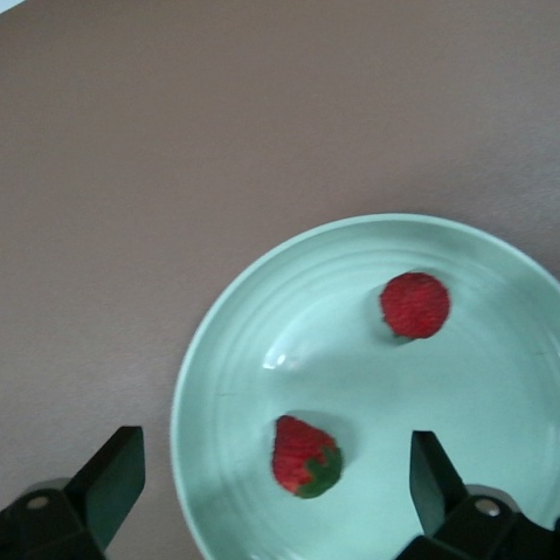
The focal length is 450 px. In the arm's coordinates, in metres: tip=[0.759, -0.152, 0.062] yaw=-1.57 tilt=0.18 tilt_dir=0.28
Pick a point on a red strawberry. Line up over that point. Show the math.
Red strawberry: at (306, 457)
Spot straight below the gripper: (289, 427)
Offset right in the picture ≈ 0.008 m
Offset up in the picture ≈ -0.011 m
Picture right, in the arm's axes = (cos(yaw), sin(yaw)) = (cos(-1.57), sin(-1.57)) = (0.001, -1.000)
Picture up, in the arm's axes = (-sin(yaw), cos(yaw)) = (1.000, 0.001)
Move = offset right × picture right + offset up × picture up = 0.008 × (0.001, -1.000) + (-0.011) × (1.000, 0.001) = (-0.011, -0.008) m
Target = tip + move = (0.759, -0.152) + (-0.011, -0.008) = (0.748, -0.160) m
Length of the move = √((-0.011)² + (-0.008)²) = 0.014 m
Lined up to begin with (within 0.02 m)? 0.014 < 0.02, so yes
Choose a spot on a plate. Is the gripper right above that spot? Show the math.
Plate: at (514, 387)
Spot straight below the gripper: (289, 427)
Offset right in the picture ≈ 0.107 m
Offset up in the picture ≈ 0.015 m
Picture right, in the arm's axes = (cos(yaw), sin(yaw)) = (cos(-1.57), sin(-1.57)) = (0.001, -1.000)
Picture up, in the arm's axes = (-sin(yaw), cos(yaw)) = (1.000, 0.001)
Move = offset right × picture right + offset up × picture up = 0.107 × (0.001, -1.000) + 0.015 × (1.000, 0.001) = (0.015, -0.107) m
Target = tip + move = (0.759, -0.152) + (0.015, -0.107) = (0.774, -0.259) m
Length of the move = √(0.015² + (-0.107)²) = 0.108 m
Lined up (within 0.02 m)? 0.108 ≥ 0.02, so no
